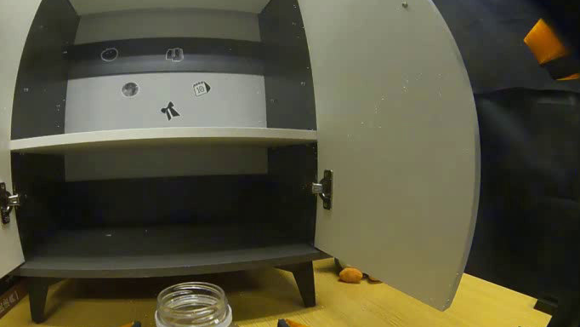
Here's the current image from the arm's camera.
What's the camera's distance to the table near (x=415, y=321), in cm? About 35.5 cm.
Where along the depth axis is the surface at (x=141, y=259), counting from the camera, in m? Close to 0.312 m.
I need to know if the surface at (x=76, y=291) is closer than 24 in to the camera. yes
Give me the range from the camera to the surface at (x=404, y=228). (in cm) About 25.6 cm.
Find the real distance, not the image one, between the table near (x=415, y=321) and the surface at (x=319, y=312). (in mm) Approximately 177 mm.
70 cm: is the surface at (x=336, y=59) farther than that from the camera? no
